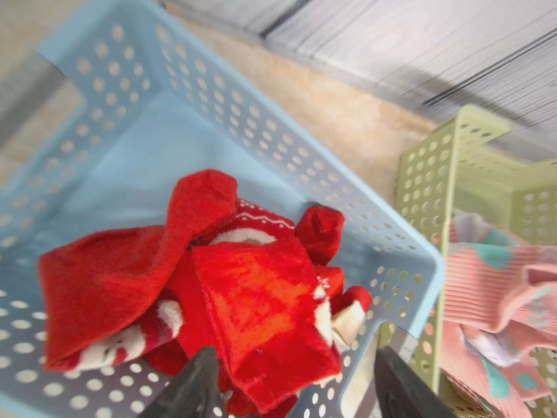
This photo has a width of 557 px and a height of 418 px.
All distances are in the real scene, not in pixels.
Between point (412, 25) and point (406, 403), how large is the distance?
282 mm

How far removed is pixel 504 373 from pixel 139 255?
0.37 meters

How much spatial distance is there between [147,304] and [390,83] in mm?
325

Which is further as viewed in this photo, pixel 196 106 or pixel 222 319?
pixel 196 106

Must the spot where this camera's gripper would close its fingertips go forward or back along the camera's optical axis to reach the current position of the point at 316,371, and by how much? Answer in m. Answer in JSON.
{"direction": "forward", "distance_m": 0.052}

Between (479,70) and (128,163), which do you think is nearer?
(128,163)

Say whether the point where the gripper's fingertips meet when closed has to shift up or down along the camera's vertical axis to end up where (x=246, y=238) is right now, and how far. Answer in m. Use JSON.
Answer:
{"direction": "up", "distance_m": 0.032}

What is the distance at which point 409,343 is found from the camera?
0.552ft

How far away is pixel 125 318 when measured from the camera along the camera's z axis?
12.4 cm

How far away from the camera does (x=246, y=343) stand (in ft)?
0.48

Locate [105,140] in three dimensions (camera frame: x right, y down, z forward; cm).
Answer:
(-13.6, -5.0, 19.4)

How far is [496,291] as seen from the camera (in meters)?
0.20

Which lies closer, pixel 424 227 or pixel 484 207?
pixel 424 227

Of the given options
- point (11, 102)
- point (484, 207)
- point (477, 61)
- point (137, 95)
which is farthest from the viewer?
point (484, 207)

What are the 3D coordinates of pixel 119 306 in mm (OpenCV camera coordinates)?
(-85, 49, 128)

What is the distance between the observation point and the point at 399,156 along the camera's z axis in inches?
10.98

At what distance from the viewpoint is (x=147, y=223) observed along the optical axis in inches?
8.18

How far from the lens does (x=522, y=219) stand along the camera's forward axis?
0.970 feet

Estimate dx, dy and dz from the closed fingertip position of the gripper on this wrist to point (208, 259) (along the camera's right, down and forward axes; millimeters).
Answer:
(-49, -24, 58)

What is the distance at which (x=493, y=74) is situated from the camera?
0.25m

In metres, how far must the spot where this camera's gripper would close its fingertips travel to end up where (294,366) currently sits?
0.07

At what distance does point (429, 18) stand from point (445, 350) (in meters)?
0.30

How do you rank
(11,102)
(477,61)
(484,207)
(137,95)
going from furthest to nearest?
(484,207) → (477,61) → (137,95) → (11,102)

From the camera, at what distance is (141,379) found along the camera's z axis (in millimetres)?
174

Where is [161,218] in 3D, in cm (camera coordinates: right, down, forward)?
(-10.2, 0.9, 21.1)

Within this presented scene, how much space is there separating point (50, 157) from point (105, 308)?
10.5 cm

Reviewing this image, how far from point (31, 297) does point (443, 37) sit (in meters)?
0.41
